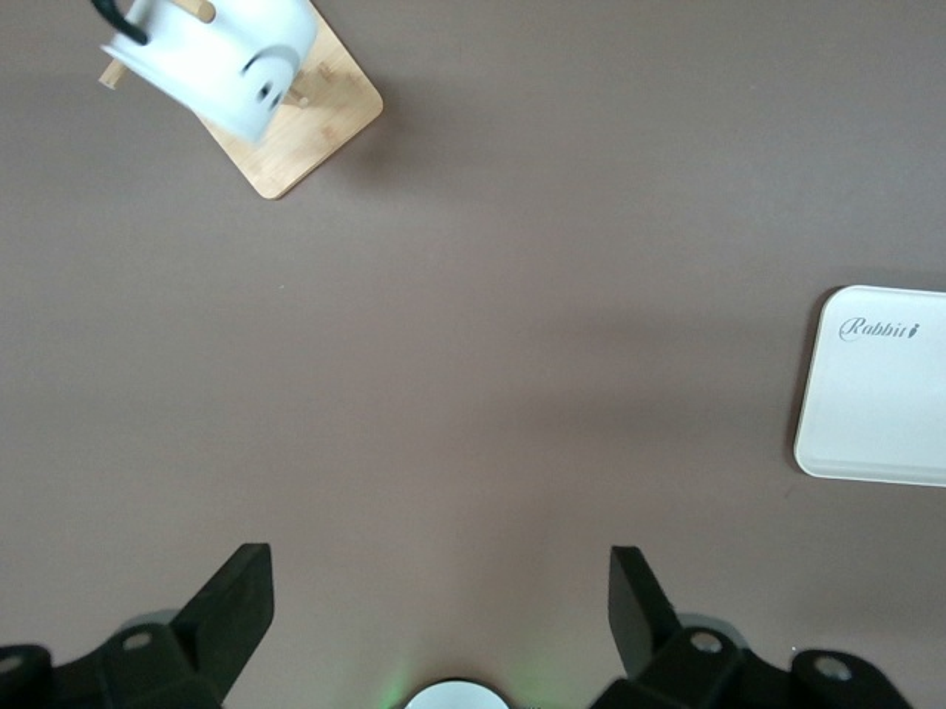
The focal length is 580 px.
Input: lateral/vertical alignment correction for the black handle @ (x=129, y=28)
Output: left 163 mm, up 216 mm
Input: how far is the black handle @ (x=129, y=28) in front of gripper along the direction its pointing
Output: 137 mm
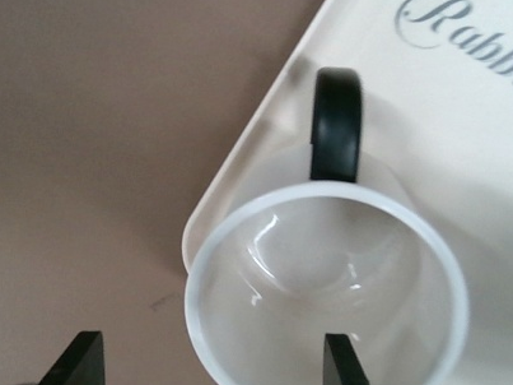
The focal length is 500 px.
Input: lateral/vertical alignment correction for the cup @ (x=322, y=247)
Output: right 50 mm, up 22 mm
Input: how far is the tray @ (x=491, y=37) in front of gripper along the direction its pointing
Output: 59 mm
